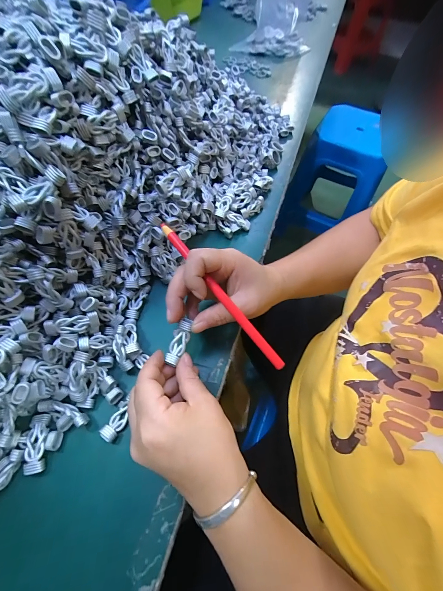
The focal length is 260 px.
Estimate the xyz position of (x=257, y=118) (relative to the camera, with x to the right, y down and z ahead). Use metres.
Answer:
(0.062, -0.307, 0.447)

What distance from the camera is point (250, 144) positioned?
1.377 ft

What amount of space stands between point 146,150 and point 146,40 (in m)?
0.110

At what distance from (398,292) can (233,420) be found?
35.1 centimetres

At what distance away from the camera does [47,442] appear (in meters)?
0.225

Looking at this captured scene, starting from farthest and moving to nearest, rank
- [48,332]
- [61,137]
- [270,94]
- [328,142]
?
[328,142] > [270,94] > [48,332] > [61,137]

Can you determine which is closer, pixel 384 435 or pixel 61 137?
pixel 384 435

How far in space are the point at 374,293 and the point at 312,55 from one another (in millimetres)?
683

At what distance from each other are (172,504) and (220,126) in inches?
16.23

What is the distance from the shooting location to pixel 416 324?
0.597 feet

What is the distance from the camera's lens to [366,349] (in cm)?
20.8

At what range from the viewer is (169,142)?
11.92 inches

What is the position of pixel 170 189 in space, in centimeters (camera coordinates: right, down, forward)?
(-5.9, -12.3, 29.9)

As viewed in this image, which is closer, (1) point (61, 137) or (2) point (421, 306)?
(2) point (421, 306)

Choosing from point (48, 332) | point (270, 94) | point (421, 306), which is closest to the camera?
point (421, 306)

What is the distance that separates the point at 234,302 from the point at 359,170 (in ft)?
2.951

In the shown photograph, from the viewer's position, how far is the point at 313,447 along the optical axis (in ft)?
0.844

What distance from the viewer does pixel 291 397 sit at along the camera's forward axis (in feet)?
1.083

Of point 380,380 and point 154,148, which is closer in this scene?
point 380,380

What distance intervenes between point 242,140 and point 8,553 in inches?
20.79

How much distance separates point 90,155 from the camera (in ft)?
0.817

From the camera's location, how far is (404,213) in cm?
21.9

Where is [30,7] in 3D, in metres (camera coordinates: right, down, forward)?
(-0.156, -0.236, 0.212)
